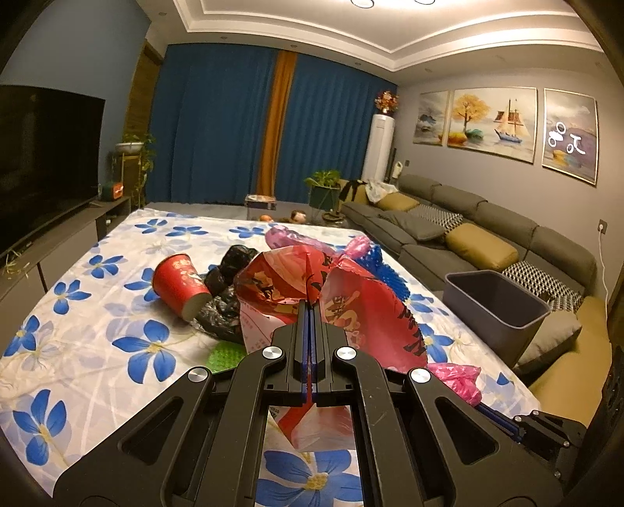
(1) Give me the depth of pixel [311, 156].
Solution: 333 centimetres
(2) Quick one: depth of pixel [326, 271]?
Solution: 15 centimetres
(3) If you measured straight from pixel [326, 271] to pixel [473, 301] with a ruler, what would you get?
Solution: 41 centimetres
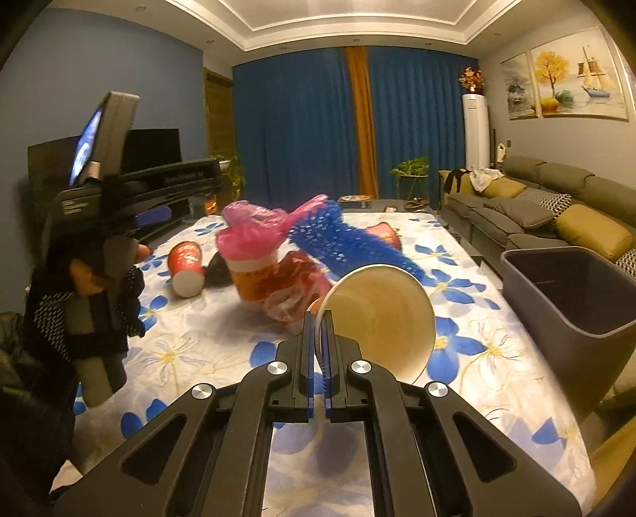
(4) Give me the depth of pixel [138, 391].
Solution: 18 centimetres
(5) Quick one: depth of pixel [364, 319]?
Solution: 16 centimetres
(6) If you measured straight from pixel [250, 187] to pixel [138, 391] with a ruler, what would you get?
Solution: 361 centimetres
